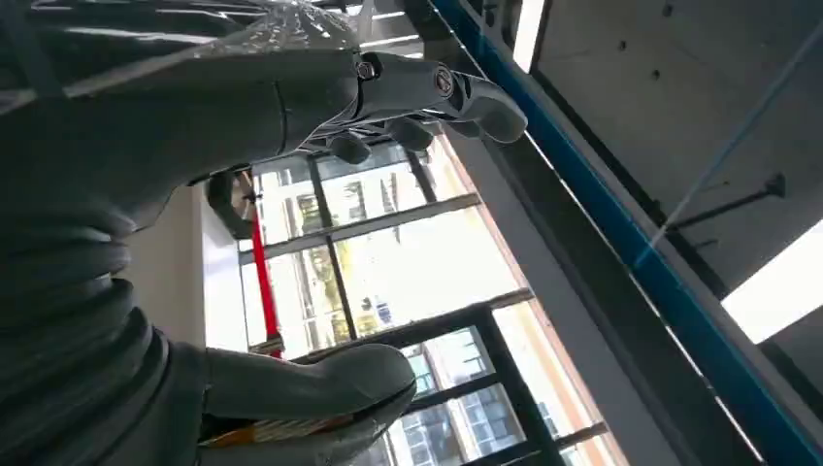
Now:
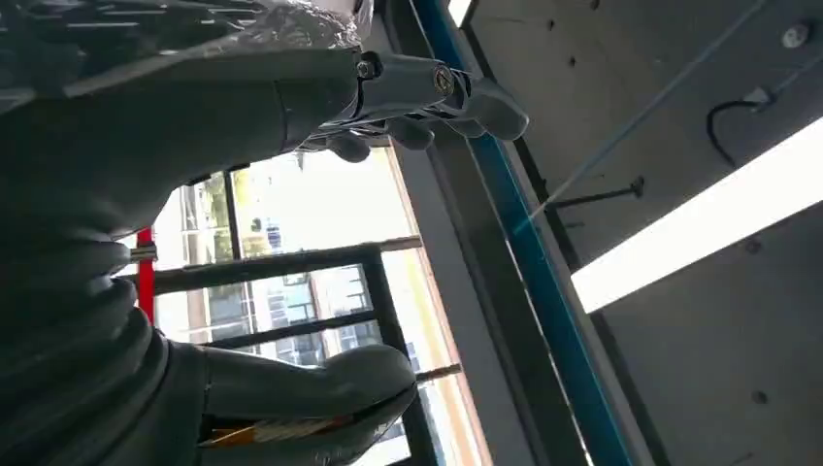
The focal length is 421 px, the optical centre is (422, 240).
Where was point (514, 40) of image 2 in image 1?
[587, 71]
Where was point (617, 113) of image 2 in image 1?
[726, 112]
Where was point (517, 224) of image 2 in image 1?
[638, 255]
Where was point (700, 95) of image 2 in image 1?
out of view
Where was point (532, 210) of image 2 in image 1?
[651, 236]
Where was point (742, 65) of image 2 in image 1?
out of view
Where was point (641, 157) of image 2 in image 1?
[771, 153]
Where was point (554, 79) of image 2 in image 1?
[640, 96]
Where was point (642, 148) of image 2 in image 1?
[770, 141]
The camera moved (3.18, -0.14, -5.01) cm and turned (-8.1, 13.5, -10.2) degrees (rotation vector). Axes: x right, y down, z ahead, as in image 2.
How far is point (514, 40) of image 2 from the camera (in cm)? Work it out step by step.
Same point in image 1: (587, 71)
Lens distortion: small
Without the rotation = (587, 71) rotated by (8.1, -13.5, 10.2) degrees = (519, 36)
Disparity in x = 519 - 514 = 5 px, too small to triangulate
Depth by eye ~ 334.1 cm
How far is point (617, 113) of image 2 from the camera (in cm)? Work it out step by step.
Same point in image 1: (726, 112)
Lens distortion: small
Without the rotation = (726, 112) rotated by (8.1, -13.5, 10.2) degrees = (624, 110)
Disparity in x = 624 - 617 = 7 px, too small to triangulate
Depth by eye ~ 258.9 cm
